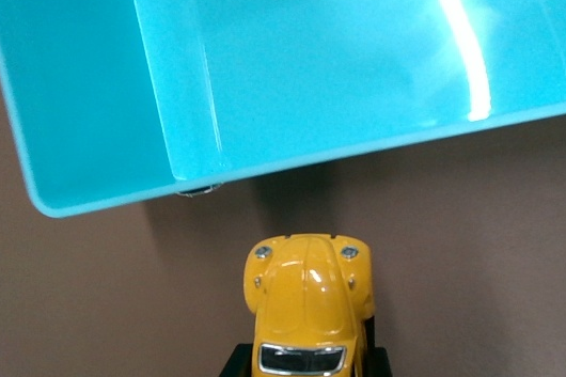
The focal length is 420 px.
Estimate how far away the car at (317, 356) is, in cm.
14.6
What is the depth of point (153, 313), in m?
0.306
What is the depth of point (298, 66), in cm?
25.7
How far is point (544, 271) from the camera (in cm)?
24.1
